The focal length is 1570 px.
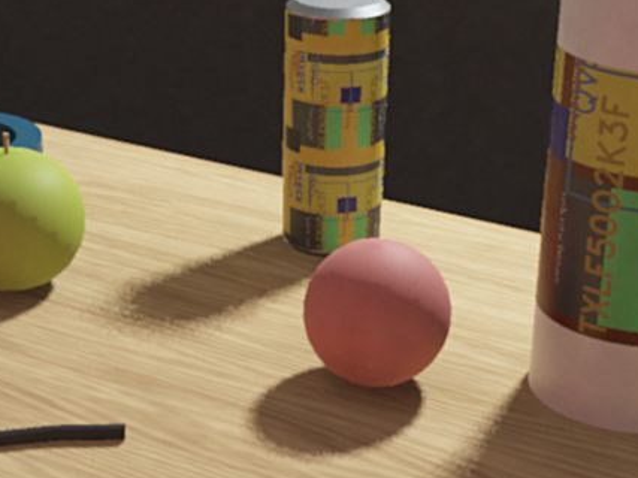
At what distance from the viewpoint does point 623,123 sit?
619 mm

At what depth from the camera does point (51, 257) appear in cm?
75.9

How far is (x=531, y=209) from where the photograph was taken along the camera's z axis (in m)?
1.24

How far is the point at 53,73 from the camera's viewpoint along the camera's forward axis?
1443 mm

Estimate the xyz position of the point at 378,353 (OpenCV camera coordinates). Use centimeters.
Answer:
(2.5, 4.8, 66.4)

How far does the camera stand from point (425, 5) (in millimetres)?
1229

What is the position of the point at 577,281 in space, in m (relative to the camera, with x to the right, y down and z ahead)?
(0.107, 0.018, 0.654)

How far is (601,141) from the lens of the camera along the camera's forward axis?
2.059 ft

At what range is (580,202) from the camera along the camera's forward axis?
25.30 inches

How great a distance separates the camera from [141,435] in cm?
65.0
